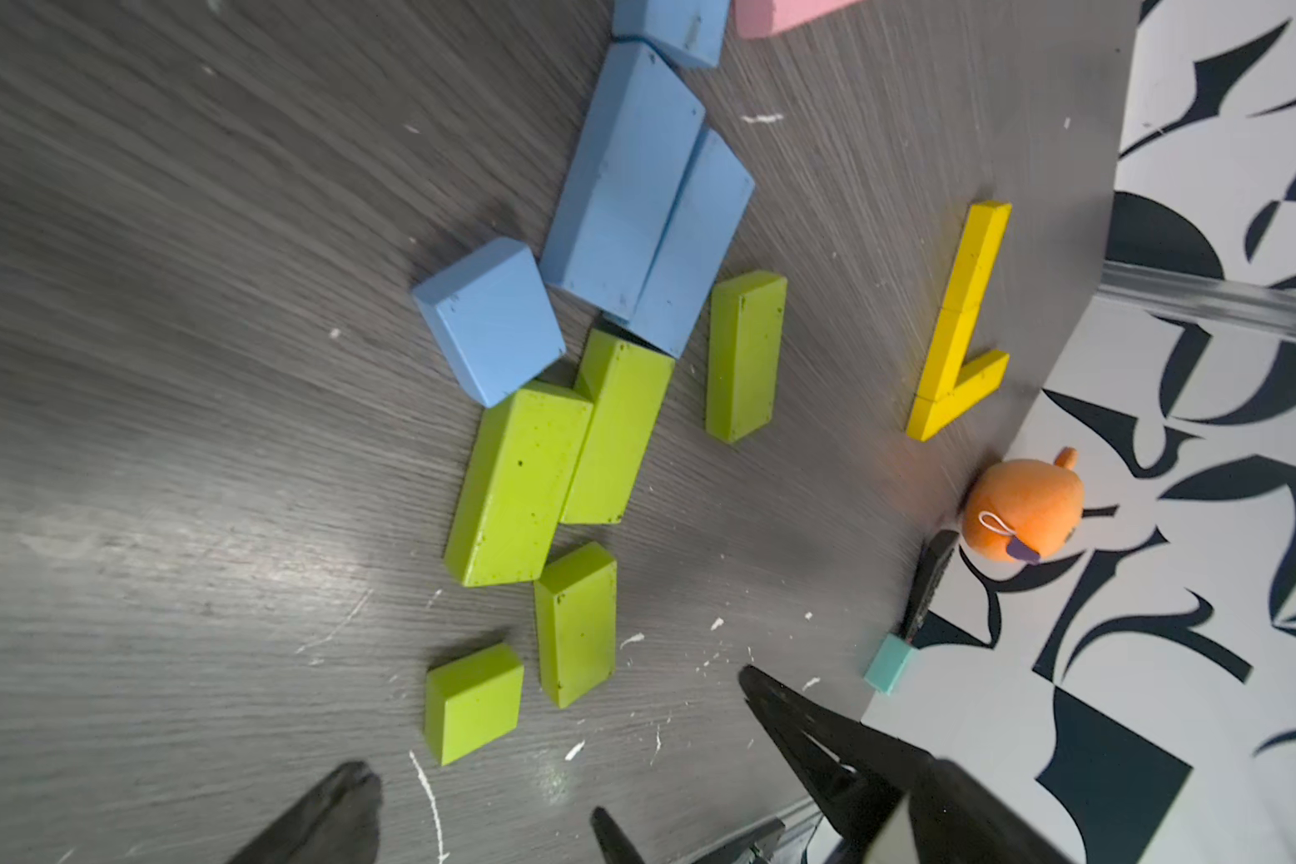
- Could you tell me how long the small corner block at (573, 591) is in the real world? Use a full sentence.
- Tip to tip, the small corner block at (573, 591) measures about 0.062 metres.
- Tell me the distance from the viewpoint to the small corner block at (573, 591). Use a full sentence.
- The scene depth at the small corner block at (573, 591) is 0.205 metres.
